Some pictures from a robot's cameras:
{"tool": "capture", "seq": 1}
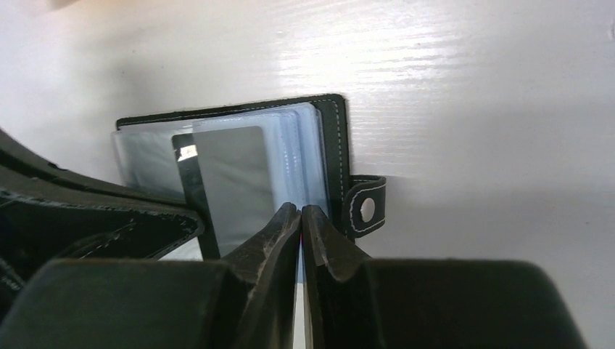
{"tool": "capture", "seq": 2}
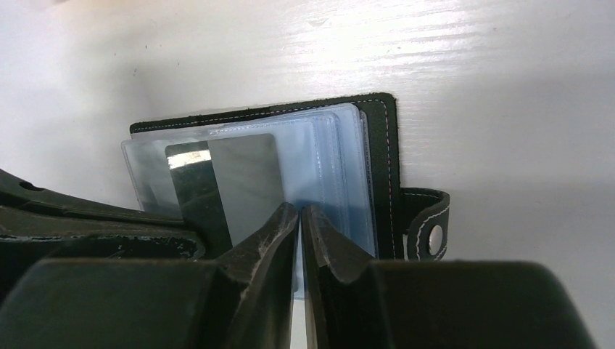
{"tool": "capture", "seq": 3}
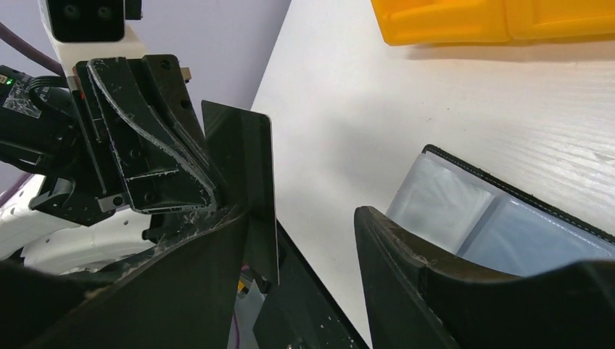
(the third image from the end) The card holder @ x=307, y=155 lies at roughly 0.158 m from the camera.
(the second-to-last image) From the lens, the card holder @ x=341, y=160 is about 0.136 m away.
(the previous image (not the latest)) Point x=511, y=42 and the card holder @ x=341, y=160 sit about 0.074 m from each other.
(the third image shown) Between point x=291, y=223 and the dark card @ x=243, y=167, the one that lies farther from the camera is point x=291, y=223.
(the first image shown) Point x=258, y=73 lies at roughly 0.169 m from the camera.
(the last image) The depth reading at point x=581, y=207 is 0.167 m.
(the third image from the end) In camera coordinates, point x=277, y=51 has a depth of 0.163 m.
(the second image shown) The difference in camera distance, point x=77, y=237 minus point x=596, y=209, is 0.025 m.
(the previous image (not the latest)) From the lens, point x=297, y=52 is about 0.142 m away.
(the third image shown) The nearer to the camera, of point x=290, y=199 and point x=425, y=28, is point x=425, y=28.
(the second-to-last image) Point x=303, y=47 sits 0.140 m from the camera.
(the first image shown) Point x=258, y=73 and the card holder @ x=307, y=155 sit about 0.054 m from each other.
